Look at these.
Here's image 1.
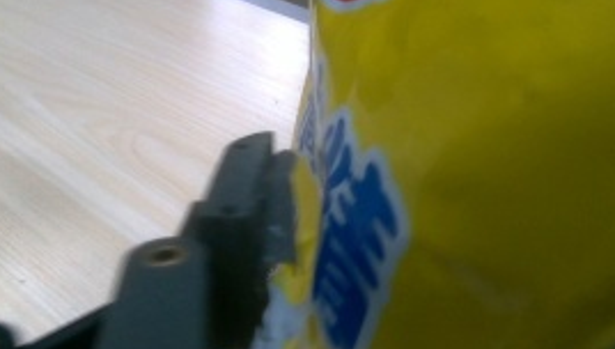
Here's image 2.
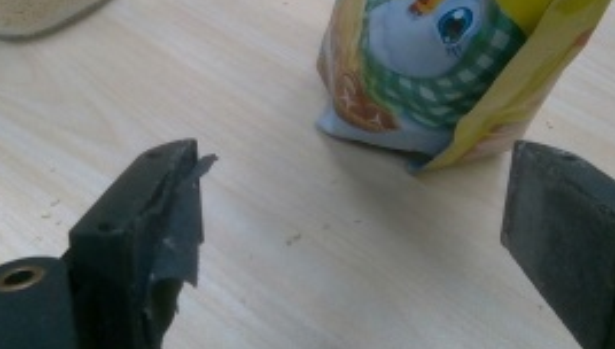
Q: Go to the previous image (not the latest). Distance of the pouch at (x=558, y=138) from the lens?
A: Approximately 4.4cm
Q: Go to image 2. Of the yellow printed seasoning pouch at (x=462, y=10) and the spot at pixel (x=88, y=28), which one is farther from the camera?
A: The spot at pixel (x=88, y=28)
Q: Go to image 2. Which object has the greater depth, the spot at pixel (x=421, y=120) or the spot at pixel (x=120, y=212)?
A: The spot at pixel (x=421, y=120)
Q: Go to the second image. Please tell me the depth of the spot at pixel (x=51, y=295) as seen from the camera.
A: Approximately 6.2cm
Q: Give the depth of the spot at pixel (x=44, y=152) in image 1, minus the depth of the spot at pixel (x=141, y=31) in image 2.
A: 7.8cm
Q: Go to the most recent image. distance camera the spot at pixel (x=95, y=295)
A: Approximately 6.8cm
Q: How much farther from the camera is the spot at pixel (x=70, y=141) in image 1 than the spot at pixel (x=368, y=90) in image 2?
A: 15.1cm
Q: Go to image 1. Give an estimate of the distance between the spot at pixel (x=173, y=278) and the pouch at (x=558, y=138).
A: Approximately 5.3cm
